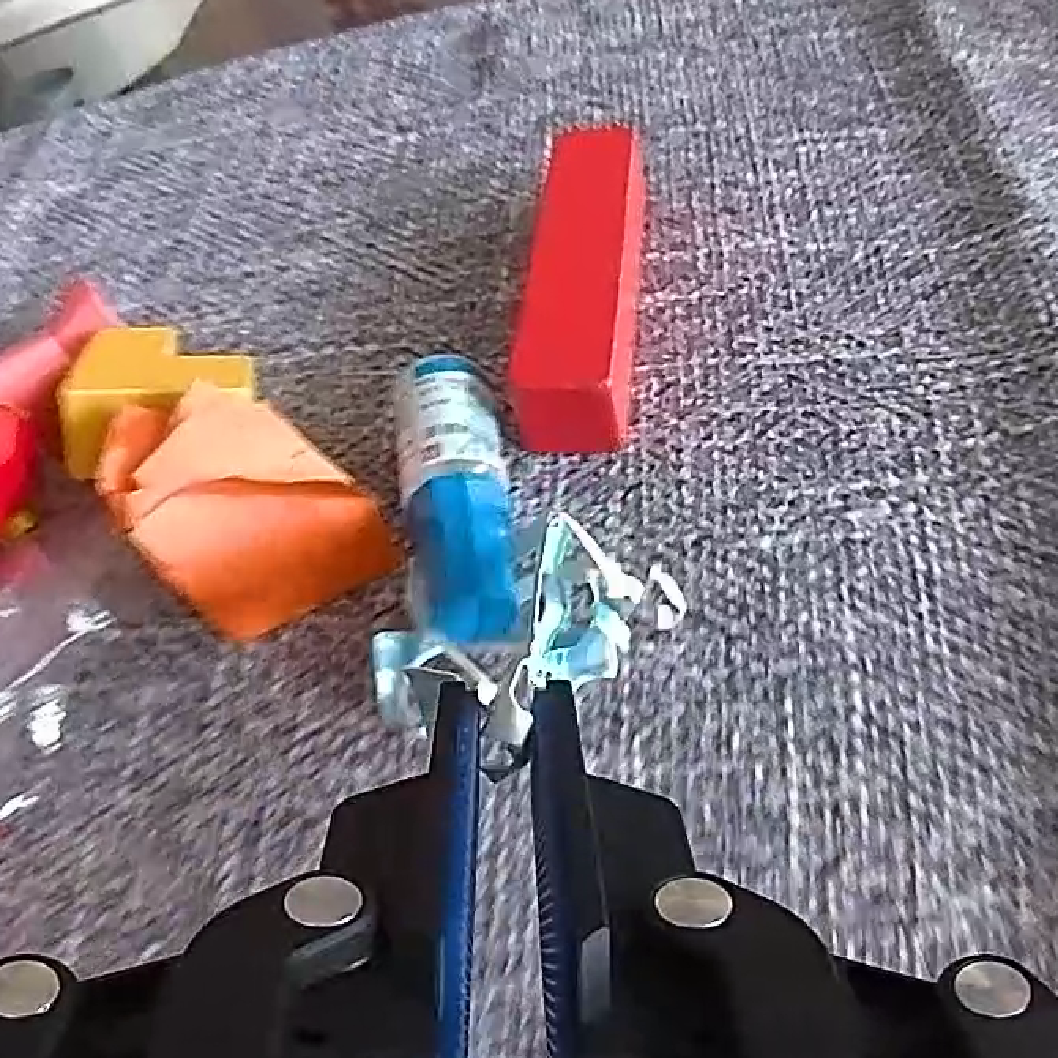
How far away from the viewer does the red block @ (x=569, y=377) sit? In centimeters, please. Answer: About 17.1 centimeters.
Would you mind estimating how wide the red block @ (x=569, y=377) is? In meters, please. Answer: Somewhere near 0.022 meters.
